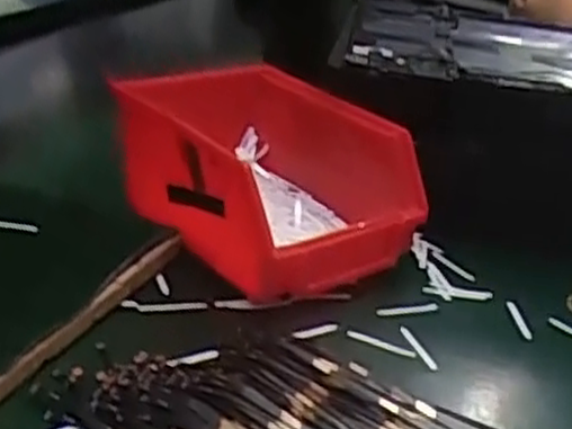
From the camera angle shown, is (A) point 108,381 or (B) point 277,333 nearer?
(A) point 108,381

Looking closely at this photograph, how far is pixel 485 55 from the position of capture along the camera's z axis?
51.7cm

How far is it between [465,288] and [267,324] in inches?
4.62

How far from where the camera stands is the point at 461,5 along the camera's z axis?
1.165m

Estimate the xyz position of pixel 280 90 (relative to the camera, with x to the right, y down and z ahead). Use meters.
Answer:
(-0.003, -0.072, 0.500)

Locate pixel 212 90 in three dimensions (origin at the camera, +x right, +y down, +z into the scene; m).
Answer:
(-0.041, -0.070, 0.483)

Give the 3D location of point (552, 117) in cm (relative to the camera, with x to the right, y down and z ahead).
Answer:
(14.2, -5.1, 45.8)

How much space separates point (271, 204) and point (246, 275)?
3.41 inches

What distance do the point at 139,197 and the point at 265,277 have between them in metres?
0.109

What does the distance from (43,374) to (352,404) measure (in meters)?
0.124

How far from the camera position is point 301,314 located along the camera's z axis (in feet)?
1.299

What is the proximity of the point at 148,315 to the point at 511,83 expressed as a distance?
0.239 metres

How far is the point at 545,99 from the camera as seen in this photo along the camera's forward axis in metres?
0.460

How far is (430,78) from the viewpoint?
0.478 metres

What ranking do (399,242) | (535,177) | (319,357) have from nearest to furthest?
(319,357) < (399,242) < (535,177)

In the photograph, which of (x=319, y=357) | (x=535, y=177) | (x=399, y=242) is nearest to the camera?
(x=319, y=357)

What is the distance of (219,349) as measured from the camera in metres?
0.372

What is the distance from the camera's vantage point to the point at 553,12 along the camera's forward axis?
0.902m

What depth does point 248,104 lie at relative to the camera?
0.503 metres

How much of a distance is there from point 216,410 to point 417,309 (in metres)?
0.138

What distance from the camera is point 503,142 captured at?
469 millimetres

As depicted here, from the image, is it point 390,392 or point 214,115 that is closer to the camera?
point 390,392
